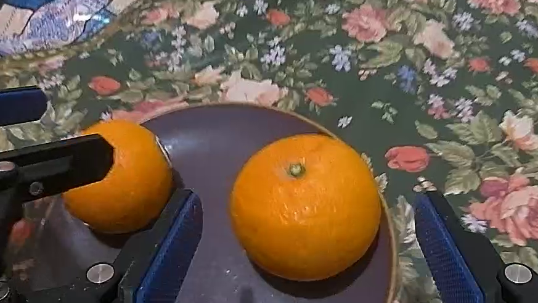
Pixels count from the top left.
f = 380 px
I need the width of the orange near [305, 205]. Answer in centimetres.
Maybe 6.4 centimetres.
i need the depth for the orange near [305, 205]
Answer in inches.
It's about 5.8 inches away.
